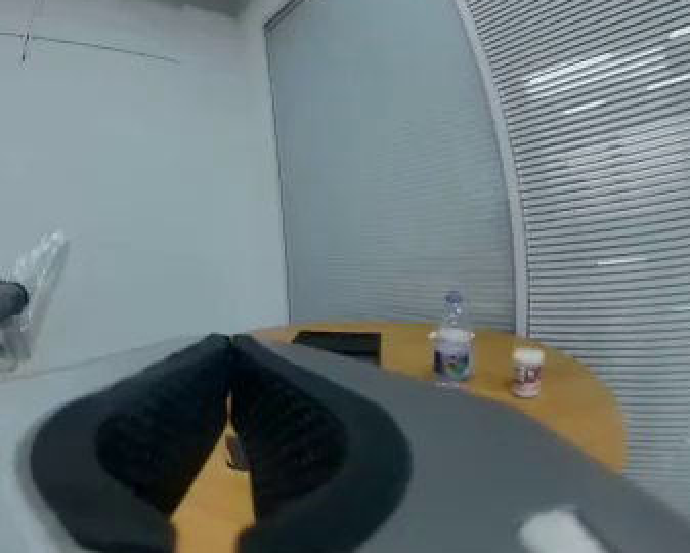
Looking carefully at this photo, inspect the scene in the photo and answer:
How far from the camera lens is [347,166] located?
4.374 ft

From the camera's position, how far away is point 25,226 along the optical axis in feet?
2.814

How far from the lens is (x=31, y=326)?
0.133 meters

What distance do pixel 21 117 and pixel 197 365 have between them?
167.0 centimetres

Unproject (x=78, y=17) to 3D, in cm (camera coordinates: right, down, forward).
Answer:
(-134.7, -134.2, 83.0)

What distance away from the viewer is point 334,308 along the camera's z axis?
4.943 ft

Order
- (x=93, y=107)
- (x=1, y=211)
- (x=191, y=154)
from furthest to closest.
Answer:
(x=191, y=154)
(x=93, y=107)
(x=1, y=211)

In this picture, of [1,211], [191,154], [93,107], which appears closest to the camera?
[1,211]

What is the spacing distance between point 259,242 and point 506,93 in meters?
1.388

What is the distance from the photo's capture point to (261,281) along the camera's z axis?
1.775 meters

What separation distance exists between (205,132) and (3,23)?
133.2 cm

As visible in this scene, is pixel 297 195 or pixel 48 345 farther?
pixel 297 195

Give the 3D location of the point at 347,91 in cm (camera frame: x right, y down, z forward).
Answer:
(5.4, -80.5, 124.6)

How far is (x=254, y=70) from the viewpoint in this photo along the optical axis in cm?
157.4

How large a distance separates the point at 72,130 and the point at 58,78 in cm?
30.6

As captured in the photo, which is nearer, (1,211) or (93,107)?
(1,211)

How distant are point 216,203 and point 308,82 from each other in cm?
82.3

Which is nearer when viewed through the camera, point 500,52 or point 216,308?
point 500,52

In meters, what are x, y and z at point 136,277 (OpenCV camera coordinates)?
(-0.956, 0.056, 1.257)

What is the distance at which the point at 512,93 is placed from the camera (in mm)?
881

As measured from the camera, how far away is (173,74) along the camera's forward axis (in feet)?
4.237

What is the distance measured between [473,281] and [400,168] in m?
0.480

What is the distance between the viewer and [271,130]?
1560 millimetres
